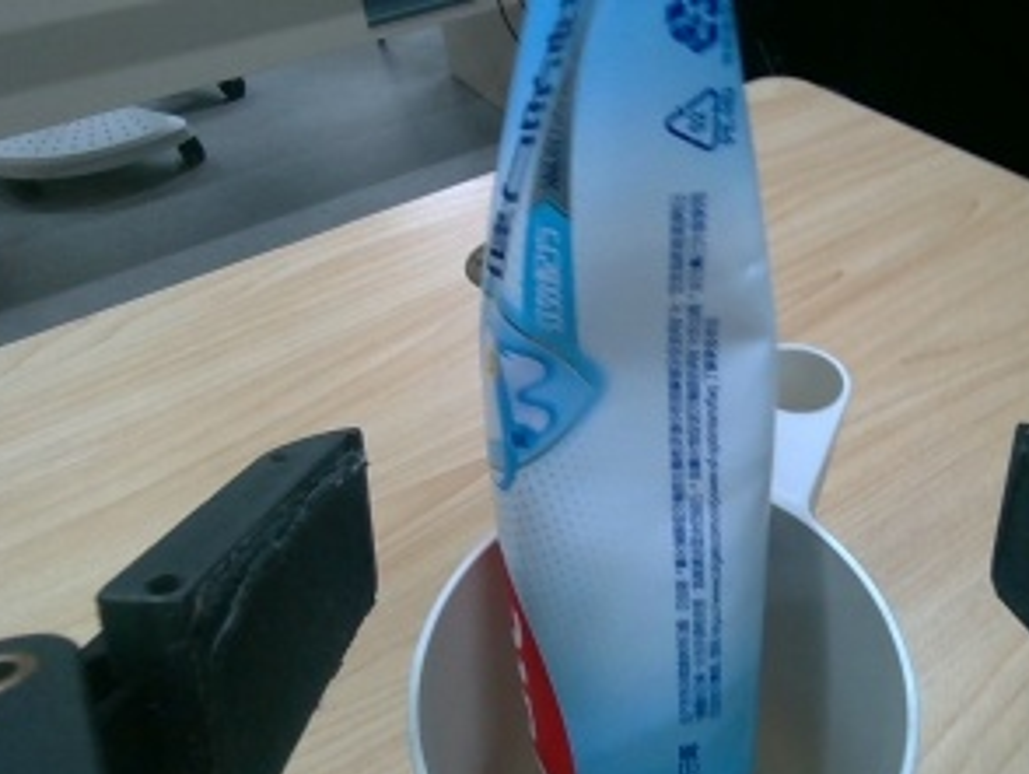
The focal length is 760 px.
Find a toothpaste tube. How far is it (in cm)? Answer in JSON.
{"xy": [628, 309], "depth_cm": 9.9}
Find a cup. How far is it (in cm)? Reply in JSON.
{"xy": [838, 705], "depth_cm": 13.7}
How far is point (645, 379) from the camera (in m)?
0.103
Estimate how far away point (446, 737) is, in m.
0.120
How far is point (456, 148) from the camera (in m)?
1.702
